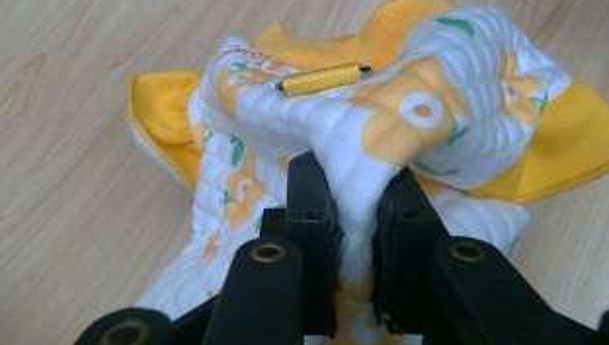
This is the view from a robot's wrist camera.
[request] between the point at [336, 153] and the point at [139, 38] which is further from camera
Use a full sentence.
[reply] Out of the point at [336, 153] and the point at [139, 38], the one further from the camera is the point at [139, 38].
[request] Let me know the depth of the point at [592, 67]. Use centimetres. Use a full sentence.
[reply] By my estimate, the point at [592, 67] is 25.4 cm from the camera.
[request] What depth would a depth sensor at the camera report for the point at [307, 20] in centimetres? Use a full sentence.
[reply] Seen from the camera, the point at [307, 20] lies at a depth of 27.3 cm.
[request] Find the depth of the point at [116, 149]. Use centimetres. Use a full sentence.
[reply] From the viewpoint of this photo, the point at [116, 149] is 26.1 cm away.
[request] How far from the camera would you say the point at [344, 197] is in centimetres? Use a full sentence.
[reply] By my estimate, the point at [344, 197] is 8.8 cm from the camera.
